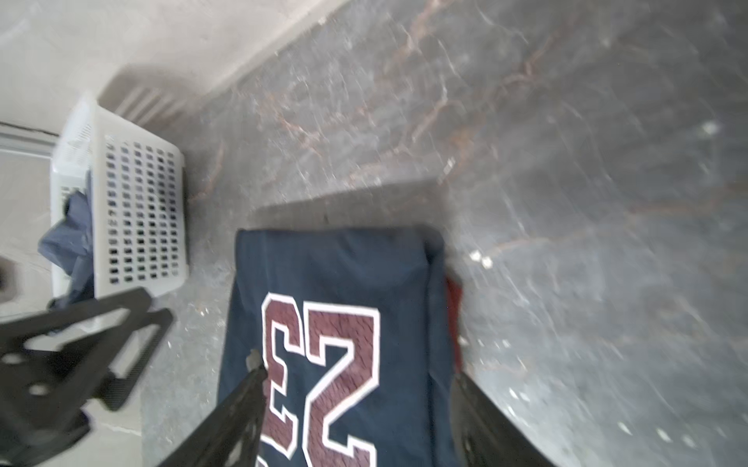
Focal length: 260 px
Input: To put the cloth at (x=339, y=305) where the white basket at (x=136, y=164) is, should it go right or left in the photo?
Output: left
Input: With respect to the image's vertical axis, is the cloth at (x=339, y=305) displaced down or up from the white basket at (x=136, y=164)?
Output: down
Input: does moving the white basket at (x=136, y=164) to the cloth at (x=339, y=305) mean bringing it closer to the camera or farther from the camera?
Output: closer
